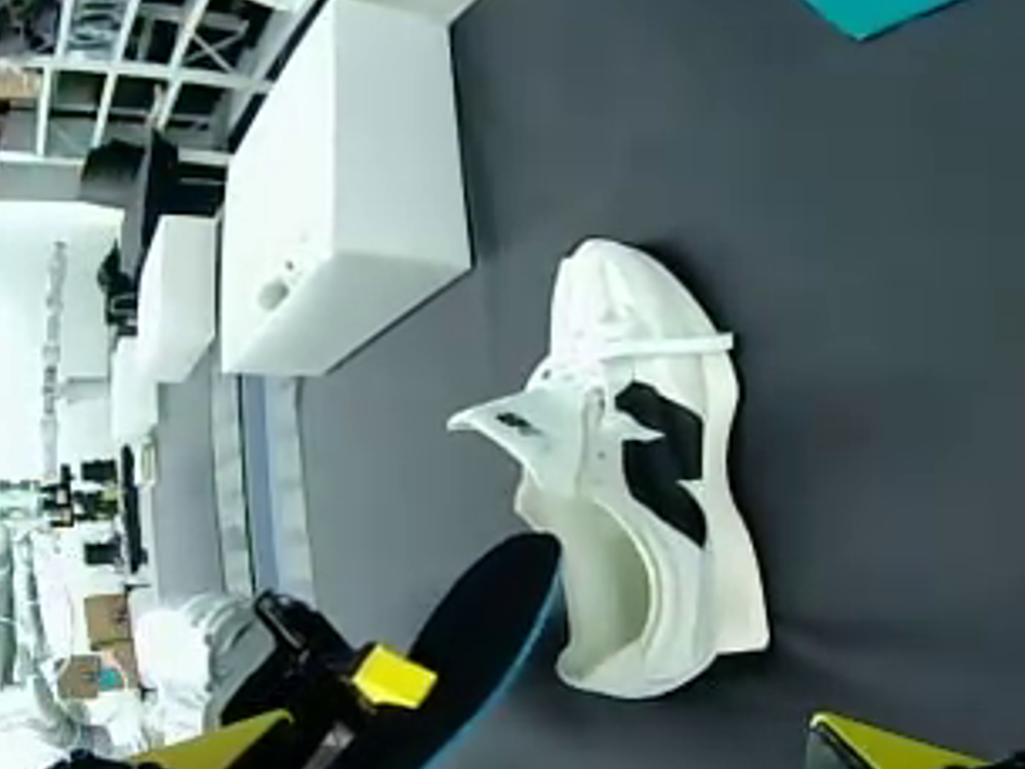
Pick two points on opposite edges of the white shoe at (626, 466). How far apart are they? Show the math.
Real span ≈ 14.0 cm
Edges: (519, 513), (735, 419)
Apparent span = √((735 - 519)² + (513 - 419)²) = 236 px
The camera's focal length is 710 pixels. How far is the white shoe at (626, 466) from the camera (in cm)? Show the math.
Depth = focal length × real span / apparent span = 710 × 14.0 / 236 = 42.1 cm
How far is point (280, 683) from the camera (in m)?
0.385
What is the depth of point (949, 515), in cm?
31.8
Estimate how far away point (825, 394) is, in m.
0.373
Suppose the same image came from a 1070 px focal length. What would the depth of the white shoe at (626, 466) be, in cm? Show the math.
Depth = focal length × real span / apparent span = 1070 × 14.0 / 236 = 63.5 cm
